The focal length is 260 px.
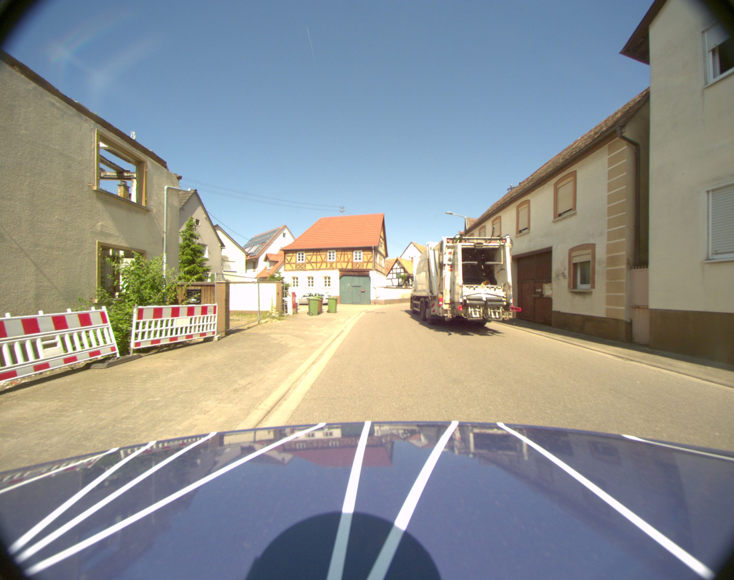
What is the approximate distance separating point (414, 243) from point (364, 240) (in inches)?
554

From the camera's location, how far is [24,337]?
4.03 meters

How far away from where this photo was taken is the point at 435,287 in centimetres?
1001

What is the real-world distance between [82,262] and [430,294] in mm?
10349

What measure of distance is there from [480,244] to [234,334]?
8.94 meters

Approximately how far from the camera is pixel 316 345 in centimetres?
807

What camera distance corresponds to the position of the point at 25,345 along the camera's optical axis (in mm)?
4030

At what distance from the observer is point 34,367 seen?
4.76 metres

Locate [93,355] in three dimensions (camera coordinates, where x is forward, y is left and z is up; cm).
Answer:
(544, 579, -132)

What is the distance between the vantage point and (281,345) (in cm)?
781

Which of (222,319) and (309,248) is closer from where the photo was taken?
(222,319)

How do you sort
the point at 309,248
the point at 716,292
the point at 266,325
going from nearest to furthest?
1. the point at 716,292
2. the point at 266,325
3. the point at 309,248

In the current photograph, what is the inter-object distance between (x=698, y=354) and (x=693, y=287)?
1439mm

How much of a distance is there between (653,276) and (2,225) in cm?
1344

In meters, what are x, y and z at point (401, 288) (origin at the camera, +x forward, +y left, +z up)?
(31.83, -4.15, 0.51)

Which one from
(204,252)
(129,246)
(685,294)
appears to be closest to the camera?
(685,294)

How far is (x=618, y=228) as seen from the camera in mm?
7430

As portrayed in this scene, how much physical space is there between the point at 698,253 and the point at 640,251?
5.88 feet

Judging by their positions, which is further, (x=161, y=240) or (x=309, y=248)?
(x=309, y=248)

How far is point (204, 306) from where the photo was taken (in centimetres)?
814

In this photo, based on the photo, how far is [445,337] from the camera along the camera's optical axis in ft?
28.9

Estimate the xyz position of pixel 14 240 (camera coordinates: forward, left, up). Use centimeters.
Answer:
(449, 617, 91)

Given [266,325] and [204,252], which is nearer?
[266,325]
